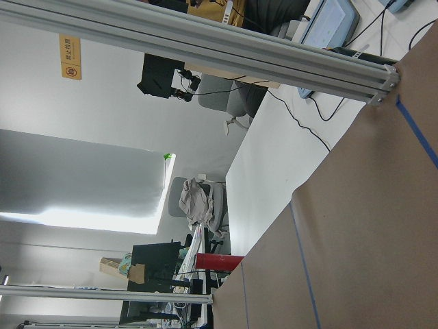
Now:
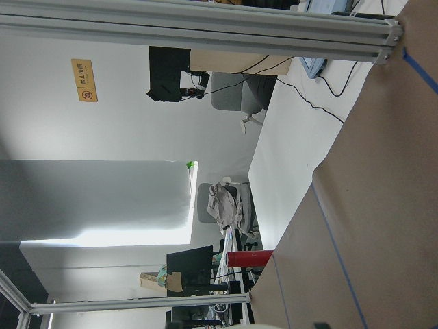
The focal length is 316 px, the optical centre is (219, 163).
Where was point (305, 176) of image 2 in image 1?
[283, 190]
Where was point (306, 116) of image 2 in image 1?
[292, 133]
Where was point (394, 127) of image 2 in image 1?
[378, 167]
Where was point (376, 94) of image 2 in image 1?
[365, 132]
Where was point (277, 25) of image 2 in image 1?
[285, 56]
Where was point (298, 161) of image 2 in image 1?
[278, 175]
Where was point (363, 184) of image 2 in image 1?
[341, 214]
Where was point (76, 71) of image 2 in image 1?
[62, 45]
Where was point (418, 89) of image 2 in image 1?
[405, 137]
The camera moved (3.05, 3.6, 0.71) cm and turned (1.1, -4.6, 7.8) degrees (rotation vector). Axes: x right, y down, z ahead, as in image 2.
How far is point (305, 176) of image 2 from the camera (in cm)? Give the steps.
Same point in image 1: (283, 190)
Lens distortion: small
Corrected for the turn = (283, 190) rotated by (-1.1, 4.6, -7.8) degrees = (314, 186)
Shift in y = 186 - 176 = 10 px
Pixels from centre = 186 - 163 = 23 px
Depth = (focal length * move down - pixels from centre * move ahead) / shift = (316 * 3.6 - 23 * 0.71) / 10 = (1137.6 - 16.33) / 10 = 1121.27 / 10 = 112.1 cm
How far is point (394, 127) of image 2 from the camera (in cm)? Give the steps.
Same point in image 1: (378, 167)
Lens distortion: small
Corrected for the turn = (378, 167) rotated by (-1.1, 4.6, -7.8) degrees = (411, 149)
Shift in y = 149 - 127 = 22 px
Pixels from centre = 149 - 163 = -14 px
Depth = (focal length * move down - pixels from centre * move ahead) / shift = (316 * 3.6 - (-14) * 0.71) / 22 = (1137.6 - (-9.94)) / 22 = 1147.54 / 22 = 52.2 cm
